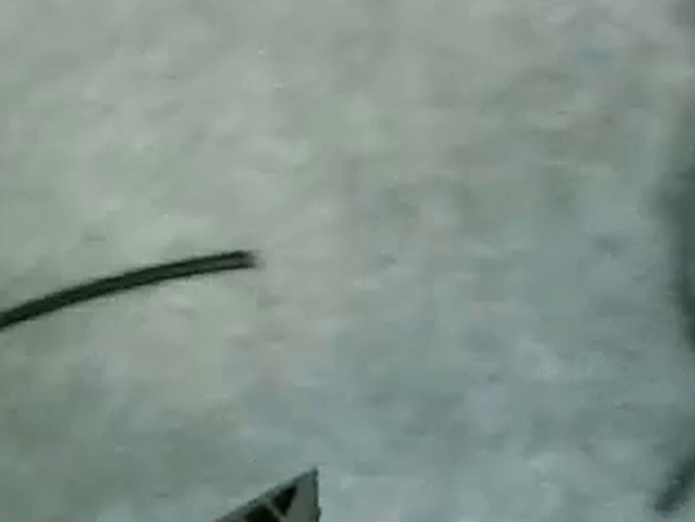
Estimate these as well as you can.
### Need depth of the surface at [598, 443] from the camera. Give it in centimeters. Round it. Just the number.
23

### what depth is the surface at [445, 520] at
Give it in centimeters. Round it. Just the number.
24

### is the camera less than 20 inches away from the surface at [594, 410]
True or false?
True

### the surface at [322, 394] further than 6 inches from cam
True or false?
True

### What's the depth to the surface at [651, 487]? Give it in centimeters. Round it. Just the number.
23

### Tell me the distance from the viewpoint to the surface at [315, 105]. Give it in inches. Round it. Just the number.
11

